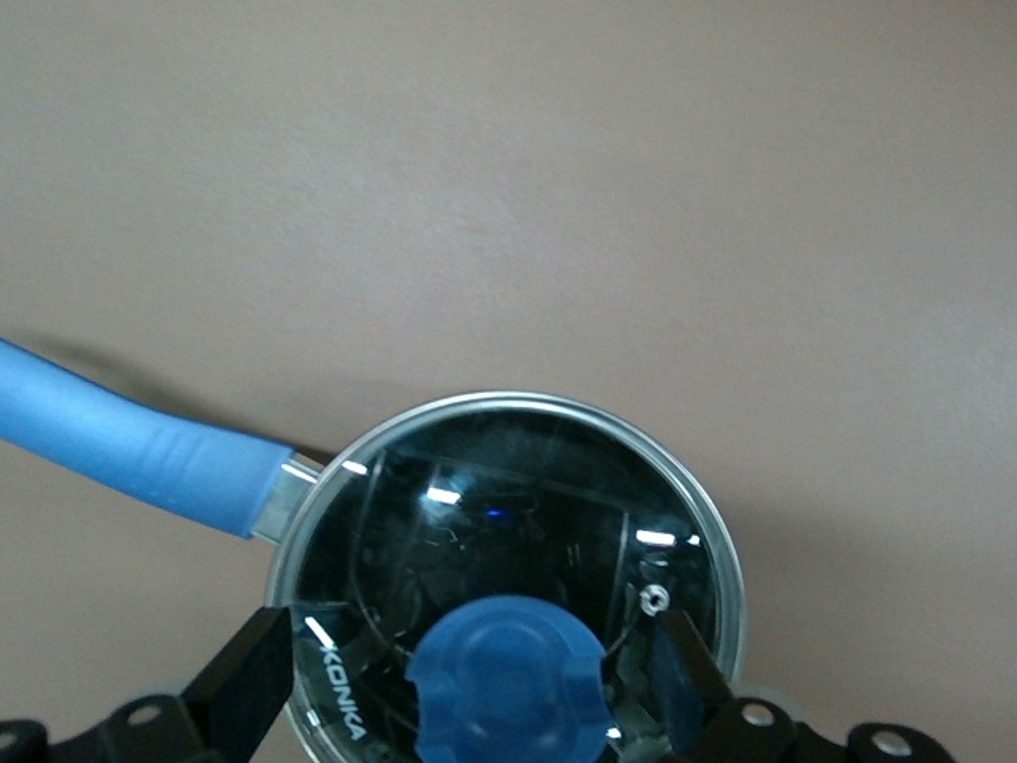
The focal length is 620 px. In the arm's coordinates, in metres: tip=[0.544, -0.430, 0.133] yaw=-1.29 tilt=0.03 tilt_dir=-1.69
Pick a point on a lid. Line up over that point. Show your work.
Lid: pixel (493, 493)
Going straight down, the gripper lands at: (476, 601)
Offset right in the picture ~ 0.006 m
Offset up in the picture ~ 0.019 m
Picture right, in the arm's axes = (cos(yaw), sin(yaw)) = (cos(-1.29), sin(-1.29)) = (0.277, -0.961)
Picture up, in the arm's axes = (-sin(yaw), cos(yaw)) = (0.961, 0.277)
Move = offset right * picture right + offset up * picture up = 0.006 * (0.277, -0.961) + 0.019 * (0.961, 0.277) = (0.020, -0.001) m
New position = tip + move = (0.544, -0.430) + (0.020, -0.001) = (0.564, -0.431) m
Length of the move = sqrt(0.020**2 + (-0.001)**2) = 0.02002 m
Lined up to begin with (within 0.02 m)? 0.02002 >= 0.02, so no
